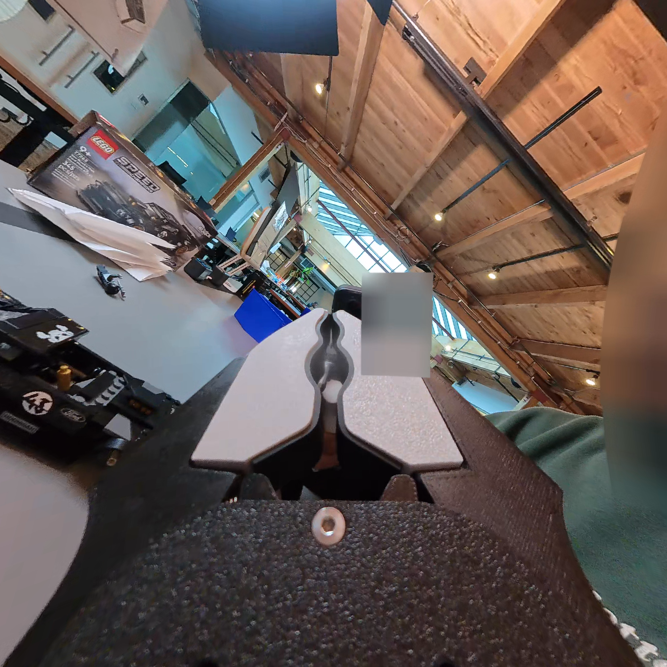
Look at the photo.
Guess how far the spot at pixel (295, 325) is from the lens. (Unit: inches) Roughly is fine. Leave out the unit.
4
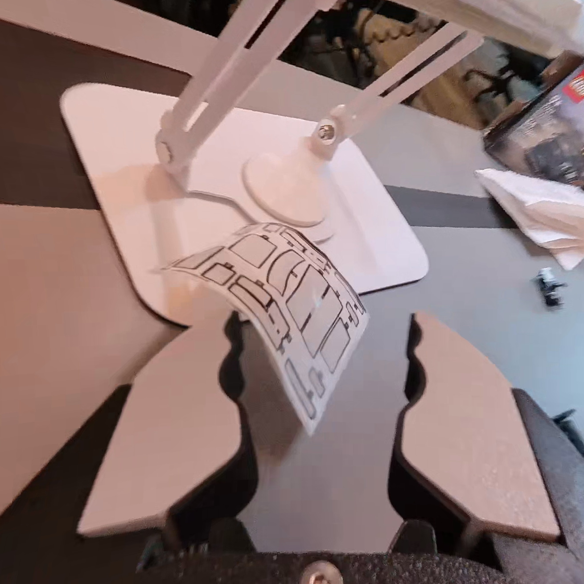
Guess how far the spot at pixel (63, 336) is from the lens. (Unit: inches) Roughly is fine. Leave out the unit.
6
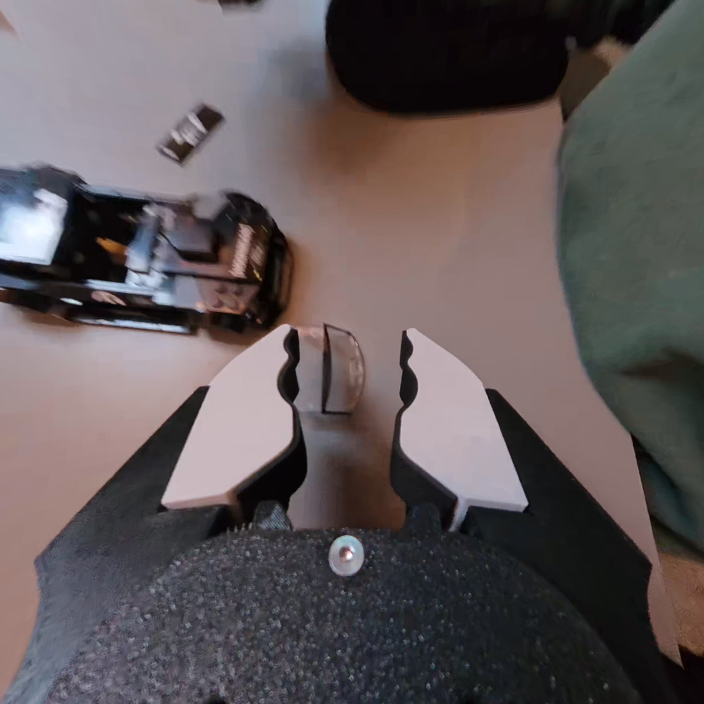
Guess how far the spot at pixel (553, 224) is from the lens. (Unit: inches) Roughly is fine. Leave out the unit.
8
